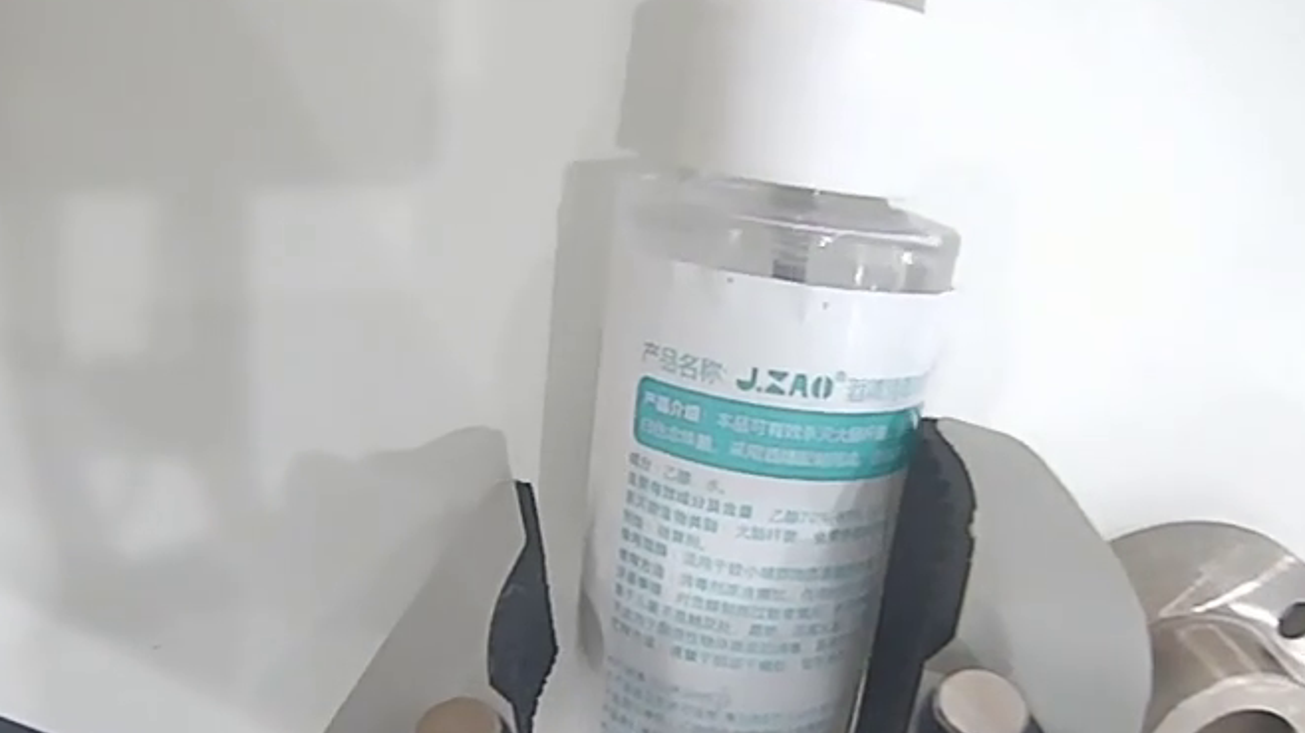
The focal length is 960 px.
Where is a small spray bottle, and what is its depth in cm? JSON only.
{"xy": [773, 298], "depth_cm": 9.9}
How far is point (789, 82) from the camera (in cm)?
10.0
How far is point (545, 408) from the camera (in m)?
0.140
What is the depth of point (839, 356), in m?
0.101
